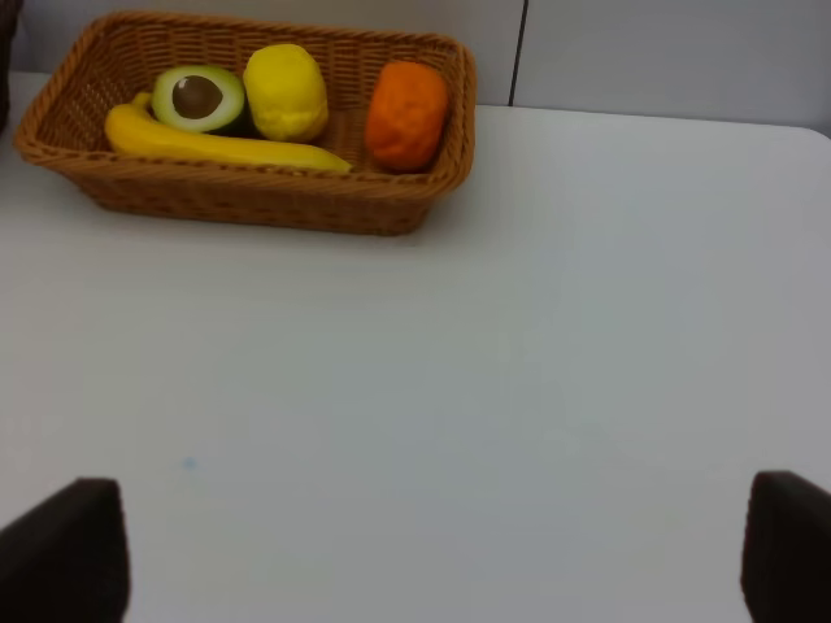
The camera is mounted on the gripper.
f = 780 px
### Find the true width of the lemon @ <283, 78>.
About 5.5 cm.

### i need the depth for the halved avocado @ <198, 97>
About 55.9 cm.

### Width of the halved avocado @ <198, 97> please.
About 6.8 cm.

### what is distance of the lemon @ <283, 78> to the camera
About 55.1 cm.

